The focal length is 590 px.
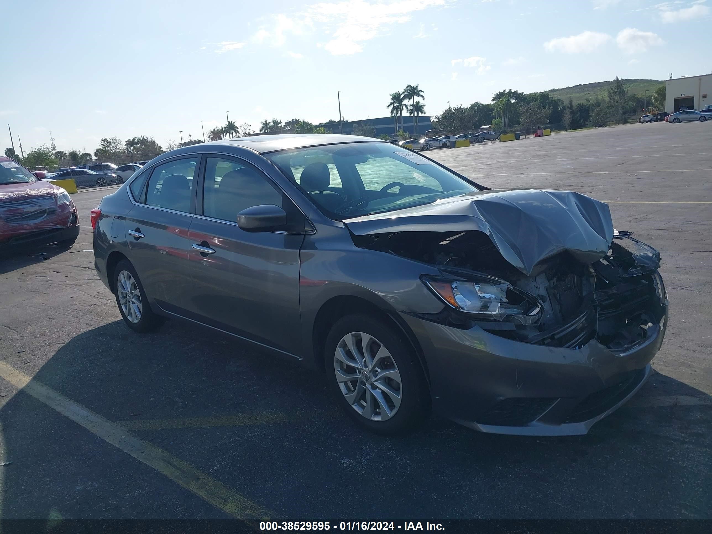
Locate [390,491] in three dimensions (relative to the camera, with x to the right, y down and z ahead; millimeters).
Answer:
(175, 1118, 2936)

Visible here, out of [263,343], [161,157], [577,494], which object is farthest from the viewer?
[161,157]

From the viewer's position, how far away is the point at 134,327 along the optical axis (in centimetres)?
568

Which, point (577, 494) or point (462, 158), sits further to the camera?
point (462, 158)

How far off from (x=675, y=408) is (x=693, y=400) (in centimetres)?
16

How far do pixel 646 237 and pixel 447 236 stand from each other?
570 centimetres

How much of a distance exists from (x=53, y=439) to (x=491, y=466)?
107 inches

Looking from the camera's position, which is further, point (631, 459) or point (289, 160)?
point (289, 160)

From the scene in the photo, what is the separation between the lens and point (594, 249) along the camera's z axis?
3.36 m

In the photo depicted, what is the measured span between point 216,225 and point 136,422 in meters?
1.47

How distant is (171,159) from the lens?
5125 mm

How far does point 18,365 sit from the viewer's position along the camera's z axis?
5098 millimetres

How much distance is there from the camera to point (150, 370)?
189 inches

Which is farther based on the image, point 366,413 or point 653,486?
point 366,413

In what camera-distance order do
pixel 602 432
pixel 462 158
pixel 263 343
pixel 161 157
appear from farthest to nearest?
pixel 462 158 > pixel 161 157 > pixel 263 343 > pixel 602 432

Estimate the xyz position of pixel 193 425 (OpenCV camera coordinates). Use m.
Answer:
(-1.05, 1.03, 3.81)

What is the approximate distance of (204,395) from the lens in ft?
14.0

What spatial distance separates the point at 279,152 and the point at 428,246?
4.82 ft

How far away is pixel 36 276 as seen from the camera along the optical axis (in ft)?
28.8

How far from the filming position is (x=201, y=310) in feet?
15.1

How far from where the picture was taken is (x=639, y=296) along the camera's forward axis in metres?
3.57

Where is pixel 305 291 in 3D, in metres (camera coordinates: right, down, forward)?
(-0.31, 0.15, 3.64)

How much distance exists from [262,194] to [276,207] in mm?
463
